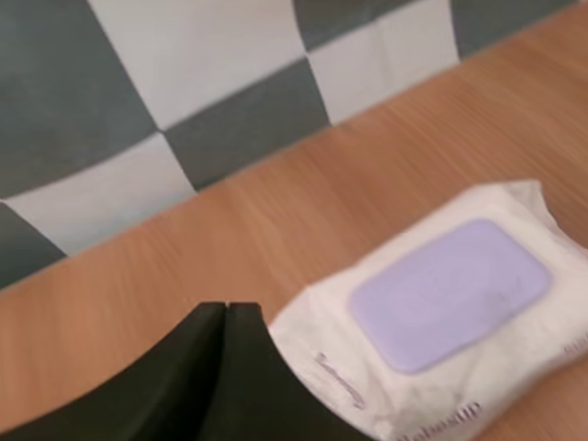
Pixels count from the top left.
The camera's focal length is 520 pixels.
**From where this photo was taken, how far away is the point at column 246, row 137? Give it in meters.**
0.54 meters

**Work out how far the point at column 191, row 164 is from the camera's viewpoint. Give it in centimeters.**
54 centimeters

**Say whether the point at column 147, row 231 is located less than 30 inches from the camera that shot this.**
Yes

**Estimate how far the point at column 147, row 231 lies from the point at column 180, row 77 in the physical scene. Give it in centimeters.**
19 centimeters

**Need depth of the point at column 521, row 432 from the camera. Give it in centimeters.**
32 centimeters

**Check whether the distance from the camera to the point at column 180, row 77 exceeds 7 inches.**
Yes

